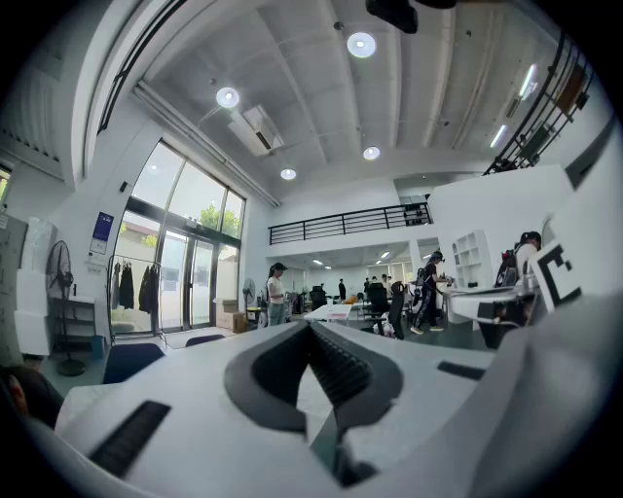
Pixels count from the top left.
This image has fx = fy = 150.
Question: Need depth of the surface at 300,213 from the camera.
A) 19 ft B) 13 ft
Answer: A)

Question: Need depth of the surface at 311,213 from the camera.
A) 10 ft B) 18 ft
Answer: B)

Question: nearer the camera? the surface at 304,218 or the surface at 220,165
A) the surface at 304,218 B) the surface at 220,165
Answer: B)

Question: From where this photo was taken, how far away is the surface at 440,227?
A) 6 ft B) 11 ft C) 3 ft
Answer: B)

